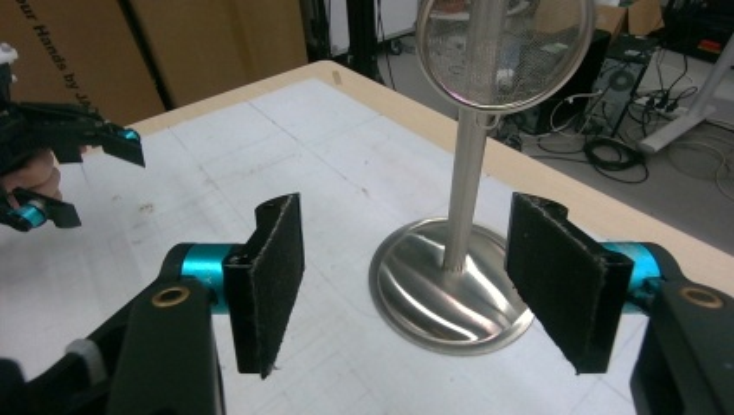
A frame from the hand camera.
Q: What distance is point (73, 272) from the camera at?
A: About 37.3 cm.
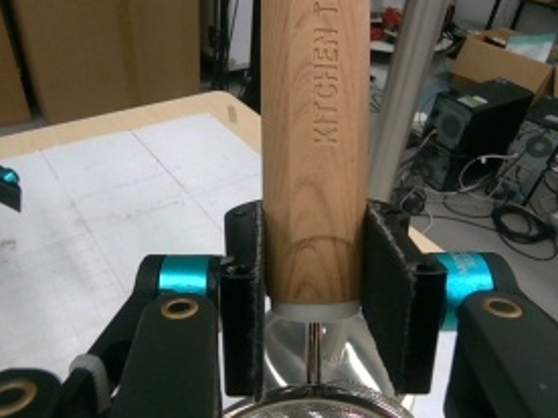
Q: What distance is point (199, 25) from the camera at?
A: About 218.8 cm.
